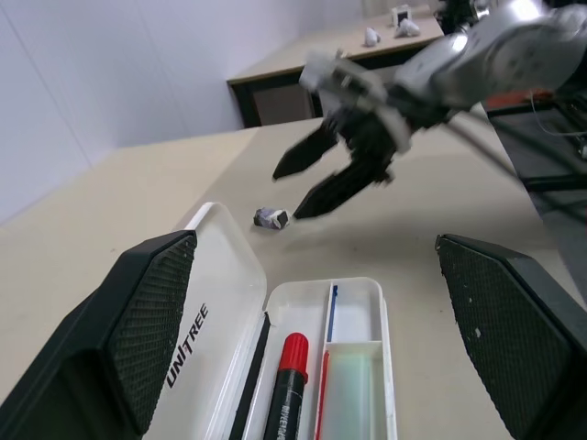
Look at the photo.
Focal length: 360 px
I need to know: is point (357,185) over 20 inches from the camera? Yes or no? No
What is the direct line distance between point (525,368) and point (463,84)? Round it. 10 inches
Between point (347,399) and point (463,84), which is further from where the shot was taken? Point (463,84)
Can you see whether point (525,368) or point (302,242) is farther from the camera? Point (302,242)
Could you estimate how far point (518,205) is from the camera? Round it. 13 inches
